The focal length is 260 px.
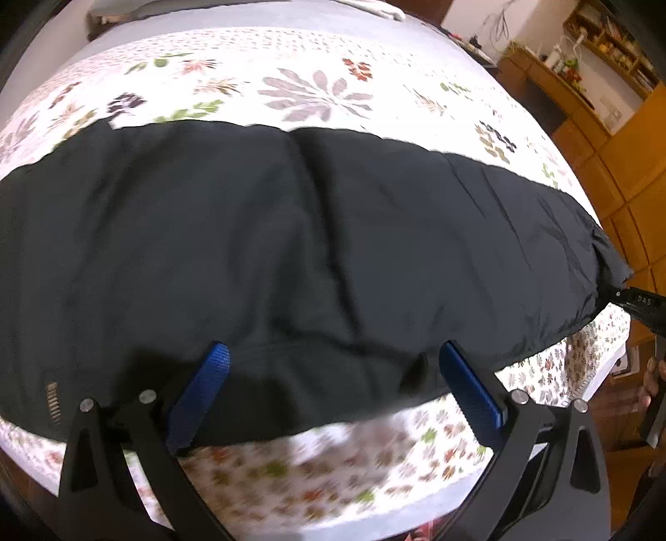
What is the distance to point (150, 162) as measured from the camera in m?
0.129

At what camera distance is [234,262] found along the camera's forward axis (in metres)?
0.129

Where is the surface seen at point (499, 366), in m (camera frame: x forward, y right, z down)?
(0.171, 0.135, 0.076)

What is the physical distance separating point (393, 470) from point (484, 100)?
2.356ft

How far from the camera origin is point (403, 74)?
0.384 metres

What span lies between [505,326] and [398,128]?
0.853 ft

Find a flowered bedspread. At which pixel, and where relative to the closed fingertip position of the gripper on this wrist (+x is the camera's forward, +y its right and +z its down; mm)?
[316,88], offset (164, -27, -301)

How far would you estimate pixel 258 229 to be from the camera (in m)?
0.138

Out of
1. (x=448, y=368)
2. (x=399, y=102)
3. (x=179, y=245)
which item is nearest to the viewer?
(x=448, y=368)

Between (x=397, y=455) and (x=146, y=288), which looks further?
(x=397, y=455)

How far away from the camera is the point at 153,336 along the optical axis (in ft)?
0.345

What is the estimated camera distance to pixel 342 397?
0.128m

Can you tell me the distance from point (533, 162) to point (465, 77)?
1.207 feet

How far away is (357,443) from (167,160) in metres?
0.220

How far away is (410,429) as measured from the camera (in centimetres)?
14.6

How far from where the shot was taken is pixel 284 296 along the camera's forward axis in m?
0.133

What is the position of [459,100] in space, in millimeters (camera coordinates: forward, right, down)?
(389, 254, -358)

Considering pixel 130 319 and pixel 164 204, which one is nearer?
pixel 130 319
